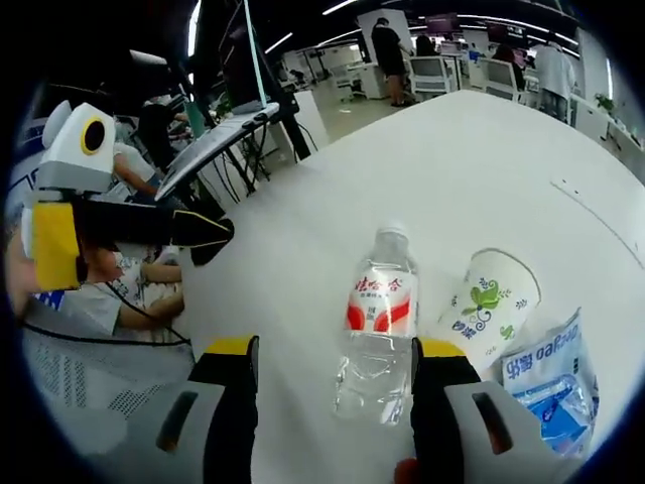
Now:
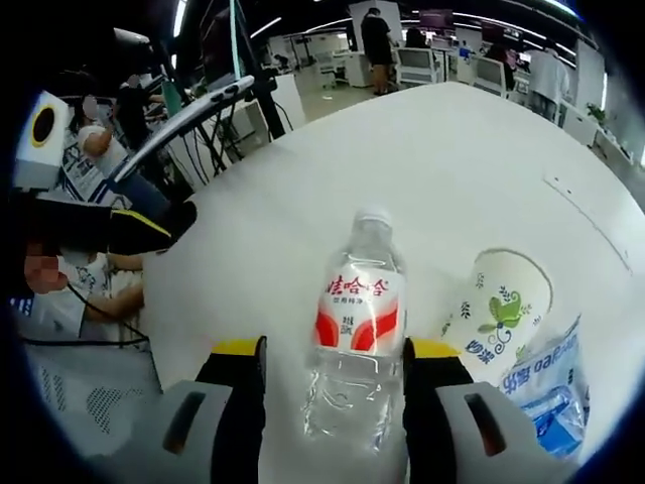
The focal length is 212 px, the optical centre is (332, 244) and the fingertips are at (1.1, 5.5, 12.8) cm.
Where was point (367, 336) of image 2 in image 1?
[385, 321]
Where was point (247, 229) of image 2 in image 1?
[280, 244]
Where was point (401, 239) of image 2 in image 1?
[416, 247]
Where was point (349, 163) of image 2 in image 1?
[370, 181]
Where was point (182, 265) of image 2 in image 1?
[222, 277]
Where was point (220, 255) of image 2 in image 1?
[258, 267]
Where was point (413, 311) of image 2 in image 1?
[424, 303]
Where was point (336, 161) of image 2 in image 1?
[358, 180]
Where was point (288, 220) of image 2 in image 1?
[317, 234]
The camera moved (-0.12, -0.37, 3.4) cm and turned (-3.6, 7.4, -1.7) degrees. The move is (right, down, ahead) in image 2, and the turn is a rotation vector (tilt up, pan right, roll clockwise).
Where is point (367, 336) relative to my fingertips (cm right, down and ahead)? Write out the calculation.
Match in image 1: (385, 321)
Lens distortion: small
Corrected for the turn = (385, 321) rotated by (3.6, -7.4, 1.7) degrees = (354, 306)
Disparity in y = 306 - 336 = -30 px
Pixels from centre = 306 - 244 = 62 px
Depth = (focal length * move down - pixels from centre * move ahead) / disparity = (212 * (-0.37) - 62 * 3.4) / (-30) = (-78.44 - 210.8) / (-30) = -289.24 / (-30) = 9.6 cm
Right of the camera ≈ 1.7 cm
Down from the camera ≈ 4.5 cm
Offset = (right, down, depth) - fingertips = (1.7, 4.5, 9.6) - (1.1, 5.5, 12.8) = (0.6, -1.0, -3.2) cm
If I closed now, would that point be between the fingertips? maybe
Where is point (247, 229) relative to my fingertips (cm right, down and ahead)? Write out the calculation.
Match in image 1: (280, 244)
Lens distortion: small
Corrected for the turn = (280, 244) rotated by (3.6, -7.4, 1.7) degrees = (250, 228)
Disparity in x = 250 - 247 = 3 px, too small to triangulate
Depth by eye ≈ 24.0 cm
Right of the camera ≈ -10.2 cm
Down from the camera ≈ -1.9 cm
Offset = (right, down, depth) - fingertips = (-10.2, -1.9, 24.0) - (1.1, 5.5, 12.8) = (-11.3, -7.4, 11.2) cm
If I closed now, would that point be between the fingertips? no
